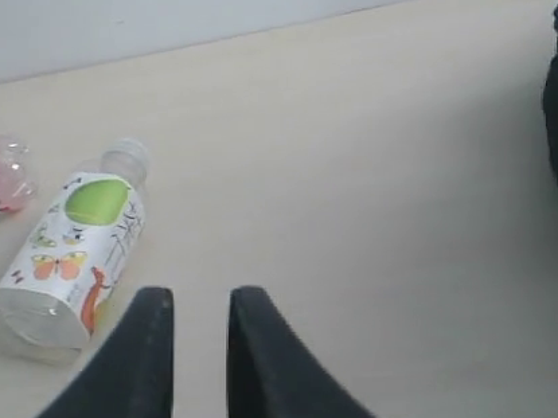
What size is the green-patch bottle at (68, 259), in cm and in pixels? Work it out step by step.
True span: about 18.0 cm
Edge pixels: (23, 354), (127, 138)
Span in pixels = sqrt((127 - 23)^2 + (354 - 138)^2) = 240 px
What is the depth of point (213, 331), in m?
0.447
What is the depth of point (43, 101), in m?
0.711
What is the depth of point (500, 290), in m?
0.427
